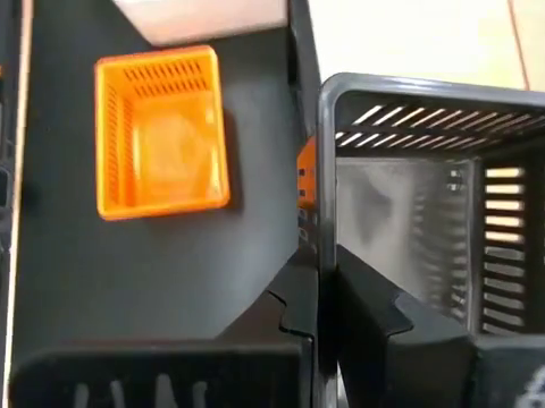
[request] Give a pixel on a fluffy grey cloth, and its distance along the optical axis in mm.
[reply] not found
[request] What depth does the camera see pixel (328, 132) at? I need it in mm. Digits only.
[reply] 93
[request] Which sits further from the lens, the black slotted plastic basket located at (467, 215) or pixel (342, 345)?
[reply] black slotted plastic basket located at (467, 215)
